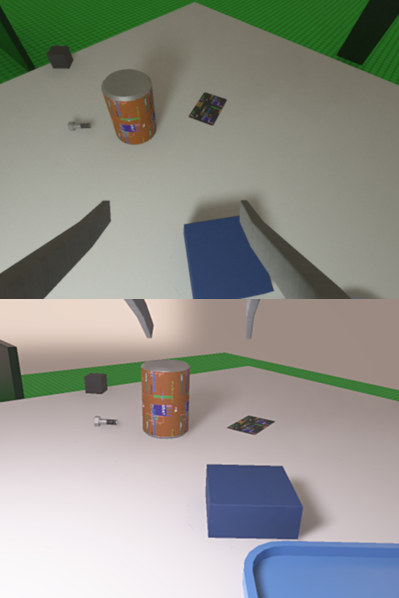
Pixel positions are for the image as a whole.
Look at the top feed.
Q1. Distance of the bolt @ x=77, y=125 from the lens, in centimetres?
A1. 40.4cm

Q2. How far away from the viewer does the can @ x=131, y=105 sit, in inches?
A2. 12.8in

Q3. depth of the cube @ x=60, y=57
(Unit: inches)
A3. 19.4in

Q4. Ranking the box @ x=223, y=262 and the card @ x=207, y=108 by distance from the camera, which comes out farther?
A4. the card

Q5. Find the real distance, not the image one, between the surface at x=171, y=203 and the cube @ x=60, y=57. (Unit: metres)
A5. 0.418m

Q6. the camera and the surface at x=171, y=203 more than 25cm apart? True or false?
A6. true

